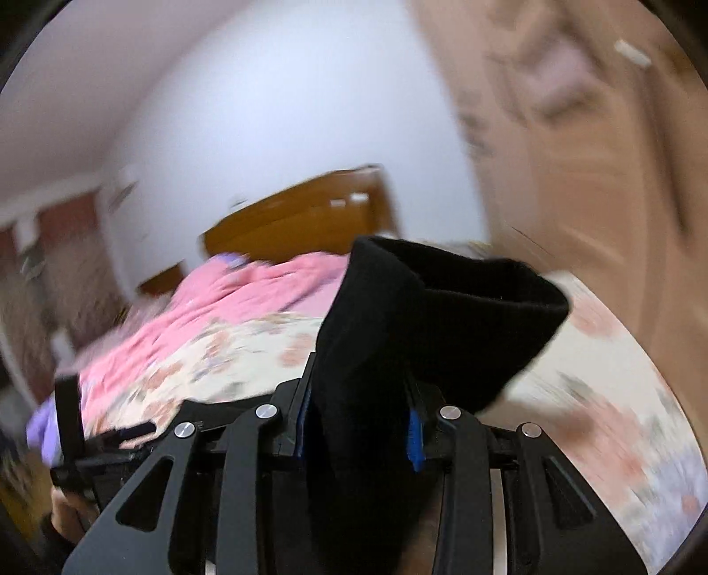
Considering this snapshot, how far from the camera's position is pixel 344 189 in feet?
5.87

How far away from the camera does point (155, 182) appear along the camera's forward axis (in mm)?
2461

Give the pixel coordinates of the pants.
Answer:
(443,318)

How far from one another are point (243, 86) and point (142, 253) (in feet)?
8.96

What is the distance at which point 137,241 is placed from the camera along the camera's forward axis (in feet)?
9.76

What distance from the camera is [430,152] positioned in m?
1.60

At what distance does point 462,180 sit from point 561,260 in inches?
51.84

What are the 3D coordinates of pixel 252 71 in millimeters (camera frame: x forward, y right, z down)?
(1659, -894, -1924)

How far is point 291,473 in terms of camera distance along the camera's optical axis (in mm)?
66

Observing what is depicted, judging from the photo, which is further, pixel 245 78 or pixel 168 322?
pixel 245 78

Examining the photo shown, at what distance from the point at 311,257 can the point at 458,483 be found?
1663mm

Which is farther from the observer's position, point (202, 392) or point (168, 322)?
point (168, 322)

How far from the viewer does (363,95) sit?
1.56 metres

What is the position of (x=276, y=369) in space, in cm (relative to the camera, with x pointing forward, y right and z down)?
(49.2, -15.0, 14.5)

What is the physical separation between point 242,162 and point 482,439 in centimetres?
252.3

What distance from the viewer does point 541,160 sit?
0.47 meters

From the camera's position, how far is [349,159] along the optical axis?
1791 mm

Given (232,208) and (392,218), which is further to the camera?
(232,208)
